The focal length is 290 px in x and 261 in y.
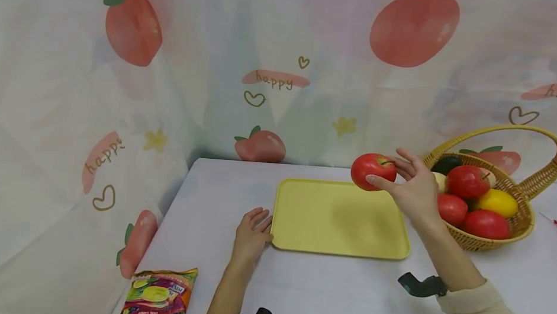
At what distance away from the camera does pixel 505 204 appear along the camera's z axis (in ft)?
2.035

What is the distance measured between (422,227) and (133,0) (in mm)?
693

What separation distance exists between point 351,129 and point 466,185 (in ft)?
0.927

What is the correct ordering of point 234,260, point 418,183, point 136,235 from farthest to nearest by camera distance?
point 136,235 → point 234,260 → point 418,183

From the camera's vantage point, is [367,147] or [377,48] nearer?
[377,48]

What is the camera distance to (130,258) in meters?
0.605

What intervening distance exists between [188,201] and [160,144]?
0.614ft

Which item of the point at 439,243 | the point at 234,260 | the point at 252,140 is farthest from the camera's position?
the point at 252,140

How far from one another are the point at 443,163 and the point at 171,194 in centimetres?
70.8

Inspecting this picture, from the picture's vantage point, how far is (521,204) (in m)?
0.623

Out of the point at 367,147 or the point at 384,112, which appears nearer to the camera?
the point at 384,112

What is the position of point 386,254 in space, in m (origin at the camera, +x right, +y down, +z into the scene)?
(0.229, 0.229, 0.608)

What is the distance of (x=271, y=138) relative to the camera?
31.33 inches

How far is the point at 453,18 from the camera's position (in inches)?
19.78

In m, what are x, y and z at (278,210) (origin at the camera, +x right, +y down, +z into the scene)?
(0.000, 0.144, 0.695)

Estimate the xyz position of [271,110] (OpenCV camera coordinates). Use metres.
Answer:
(-0.017, -0.131, 0.722)

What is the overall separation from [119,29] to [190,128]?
12.95 inches

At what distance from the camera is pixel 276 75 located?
63.2cm

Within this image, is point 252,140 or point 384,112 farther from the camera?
point 252,140

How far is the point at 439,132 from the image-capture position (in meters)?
0.691

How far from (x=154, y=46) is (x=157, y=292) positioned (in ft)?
1.862

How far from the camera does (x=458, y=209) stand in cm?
60.9

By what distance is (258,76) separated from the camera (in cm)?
65.1
